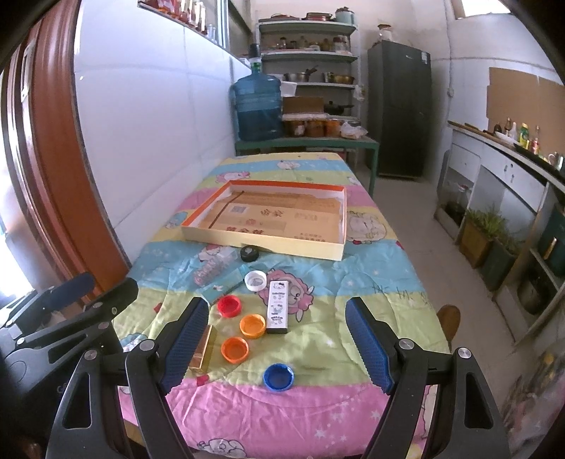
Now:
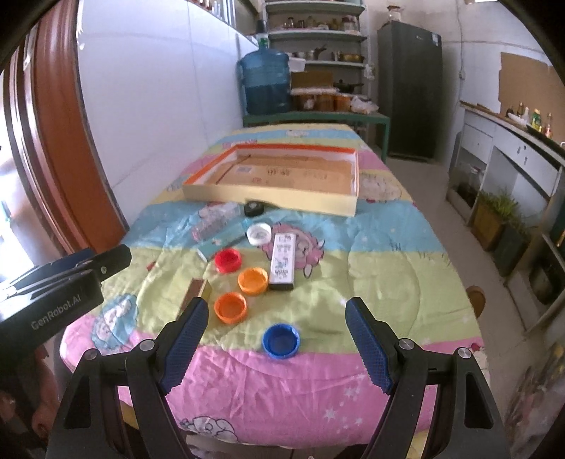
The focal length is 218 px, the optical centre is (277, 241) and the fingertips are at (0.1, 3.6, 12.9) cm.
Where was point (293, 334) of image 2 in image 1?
[288, 372]
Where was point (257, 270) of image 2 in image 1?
[255, 317]
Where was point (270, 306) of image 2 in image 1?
[268, 348]
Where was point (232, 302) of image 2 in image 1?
[236, 345]
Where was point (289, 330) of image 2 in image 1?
[285, 369]
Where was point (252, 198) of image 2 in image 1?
[248, 243]
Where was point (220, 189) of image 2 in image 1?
[217, 234]
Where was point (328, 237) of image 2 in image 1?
[317, 282]
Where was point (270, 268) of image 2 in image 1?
[267, 315]
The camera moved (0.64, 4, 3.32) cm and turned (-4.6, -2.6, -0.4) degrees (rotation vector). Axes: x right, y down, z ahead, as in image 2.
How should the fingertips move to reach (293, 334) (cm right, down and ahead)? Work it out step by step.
In image 1: (288, 372)
Lens distortion: too large to triangulate
Depth by eye ~ 17.1 cm
Right of the camera ~ 1.3 cm
Down from the camera ~ 7.8 cm
Offset = (right, down, depth) - fingertips = (1.3, 7.8, 17.1) - (0.1, 3.6, 12.9) = (1.2, 4.2, 4.2) cm
Would closing now pinch that exact spot? no
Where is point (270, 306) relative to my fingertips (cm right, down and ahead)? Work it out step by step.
In image 1: (268, 348)
Lens distortion: too large to triangulate
Depth by eye ~ 20.3 cm
Right of the camera ~ -0.7 cm
Down from the camera ~ 6.2 cm
Offset = (right, down, depth) - fingertips = (-0.7, 6.2, 20.3) - (0.1, 3.6, 12.9) = (-0.8, 2.6, 7.4) cm
Would closing now pinch that exact spot? no
